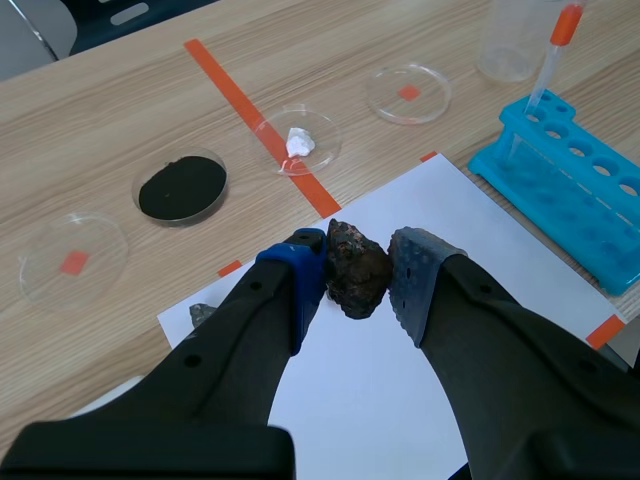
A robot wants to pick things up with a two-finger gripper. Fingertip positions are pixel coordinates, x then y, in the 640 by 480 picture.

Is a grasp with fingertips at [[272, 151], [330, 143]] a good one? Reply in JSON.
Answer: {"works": true}

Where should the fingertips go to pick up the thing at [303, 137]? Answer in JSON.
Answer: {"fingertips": [[276, 148], [325, 143]]}

